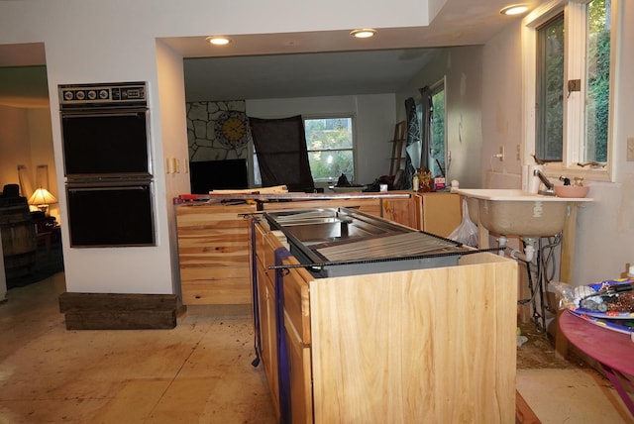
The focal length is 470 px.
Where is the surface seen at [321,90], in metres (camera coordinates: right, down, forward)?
(0.07, -1.89, 7.38)

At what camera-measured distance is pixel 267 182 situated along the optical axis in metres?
8.00

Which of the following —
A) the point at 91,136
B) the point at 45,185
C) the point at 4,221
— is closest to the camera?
the point at 91,136

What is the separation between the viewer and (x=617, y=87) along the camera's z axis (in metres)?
2.08

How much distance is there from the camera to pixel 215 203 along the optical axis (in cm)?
349

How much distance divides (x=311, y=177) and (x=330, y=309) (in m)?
6.88

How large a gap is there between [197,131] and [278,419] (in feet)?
23.0

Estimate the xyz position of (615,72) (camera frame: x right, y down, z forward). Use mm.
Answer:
(1314, -612, 2084)

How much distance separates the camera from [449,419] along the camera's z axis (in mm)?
1280

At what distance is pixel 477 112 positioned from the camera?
3947mm

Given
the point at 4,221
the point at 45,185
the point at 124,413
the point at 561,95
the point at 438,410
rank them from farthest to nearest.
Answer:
the point at 45,185
the point at 4,221
the point at 561,95
the point at 124,413
the point at 438,410

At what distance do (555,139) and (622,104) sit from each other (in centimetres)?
80

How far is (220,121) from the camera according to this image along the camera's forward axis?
813 centimetres

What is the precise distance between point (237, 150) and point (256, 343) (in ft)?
19.3

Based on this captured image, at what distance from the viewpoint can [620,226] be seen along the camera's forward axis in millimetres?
2152

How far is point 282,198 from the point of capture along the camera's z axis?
11.4 feet

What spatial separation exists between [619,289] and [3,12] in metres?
3.86

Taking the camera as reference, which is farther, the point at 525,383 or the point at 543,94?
the point at 543,94

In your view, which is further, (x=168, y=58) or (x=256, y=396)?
(x=168, y=58)

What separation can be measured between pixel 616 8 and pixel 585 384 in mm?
1753

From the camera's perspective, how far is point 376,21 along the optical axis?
10.3ft

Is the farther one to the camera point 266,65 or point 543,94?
point 266,65

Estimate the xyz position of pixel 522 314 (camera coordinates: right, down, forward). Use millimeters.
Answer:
(1347, 672, 3105)
